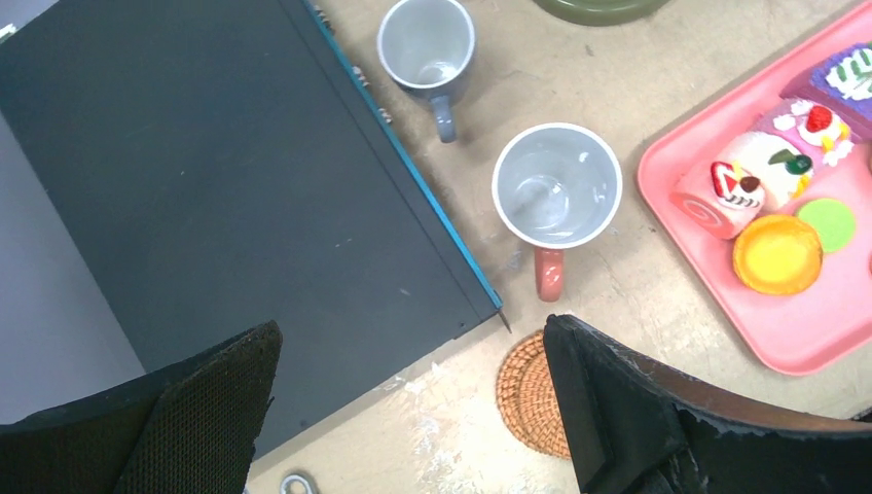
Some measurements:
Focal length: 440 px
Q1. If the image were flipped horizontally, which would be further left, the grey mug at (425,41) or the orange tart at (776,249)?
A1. the orange tart

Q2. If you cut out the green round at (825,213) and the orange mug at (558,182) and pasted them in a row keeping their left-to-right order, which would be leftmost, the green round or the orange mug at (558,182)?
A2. the orange mug

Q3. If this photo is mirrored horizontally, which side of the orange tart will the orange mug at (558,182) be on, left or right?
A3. right

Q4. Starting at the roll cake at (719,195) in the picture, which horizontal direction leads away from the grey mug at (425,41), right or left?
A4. right

